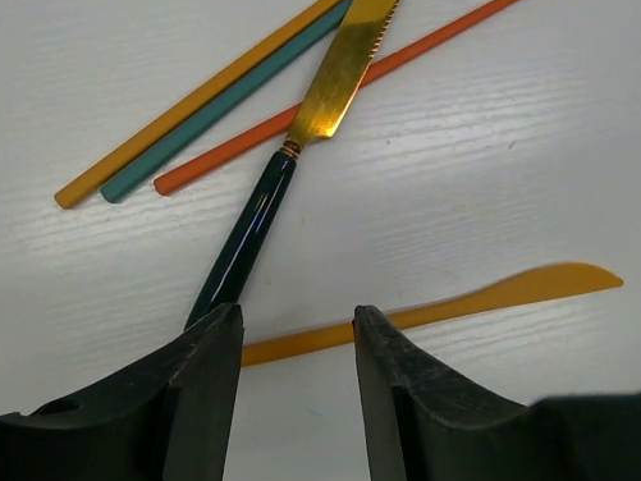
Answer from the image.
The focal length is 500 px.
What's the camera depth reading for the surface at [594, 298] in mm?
206 mm.
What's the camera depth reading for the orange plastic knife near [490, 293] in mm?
201 mm.
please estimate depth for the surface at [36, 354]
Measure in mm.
183 mm.
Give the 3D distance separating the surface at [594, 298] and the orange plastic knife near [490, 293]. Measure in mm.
45 mm.
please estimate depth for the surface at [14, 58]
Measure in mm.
178 mm.
